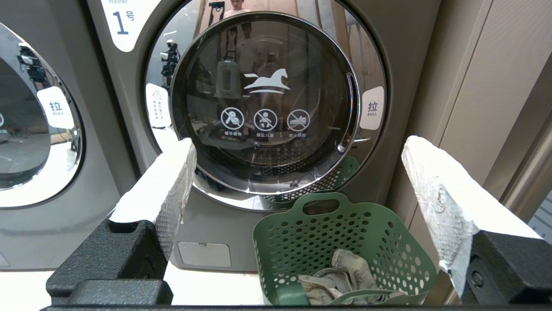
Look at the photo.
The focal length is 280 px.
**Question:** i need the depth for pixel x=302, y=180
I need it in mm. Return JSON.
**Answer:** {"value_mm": 716}

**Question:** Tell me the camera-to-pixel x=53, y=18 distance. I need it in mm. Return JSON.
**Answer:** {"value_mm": 542}

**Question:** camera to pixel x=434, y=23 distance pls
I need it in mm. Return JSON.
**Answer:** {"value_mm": 555}

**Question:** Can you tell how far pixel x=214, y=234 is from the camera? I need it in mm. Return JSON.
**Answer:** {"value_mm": 837}

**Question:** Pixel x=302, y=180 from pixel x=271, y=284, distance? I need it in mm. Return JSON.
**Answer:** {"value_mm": 354}

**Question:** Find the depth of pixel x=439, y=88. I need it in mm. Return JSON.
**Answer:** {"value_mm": 613}

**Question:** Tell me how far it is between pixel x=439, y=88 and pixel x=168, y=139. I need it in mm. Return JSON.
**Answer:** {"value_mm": 614}

